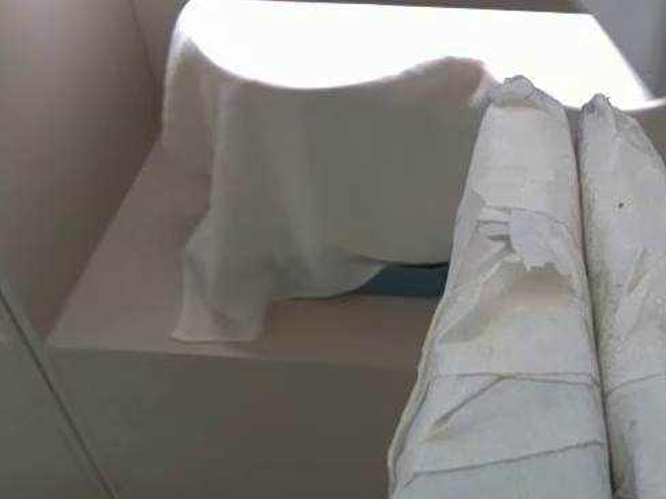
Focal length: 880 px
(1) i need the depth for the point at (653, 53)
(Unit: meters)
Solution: It's roughly 0.246 metres from the lens.
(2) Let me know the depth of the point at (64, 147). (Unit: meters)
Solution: It's about 0.926 metres away.
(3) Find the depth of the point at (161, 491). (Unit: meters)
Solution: About 1.097 metres.
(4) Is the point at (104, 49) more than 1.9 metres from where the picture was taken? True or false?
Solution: False
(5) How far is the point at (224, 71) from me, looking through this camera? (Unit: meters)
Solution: The depth is 0.787 metres.
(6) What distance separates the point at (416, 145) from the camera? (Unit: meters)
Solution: That's 0.777 metres.
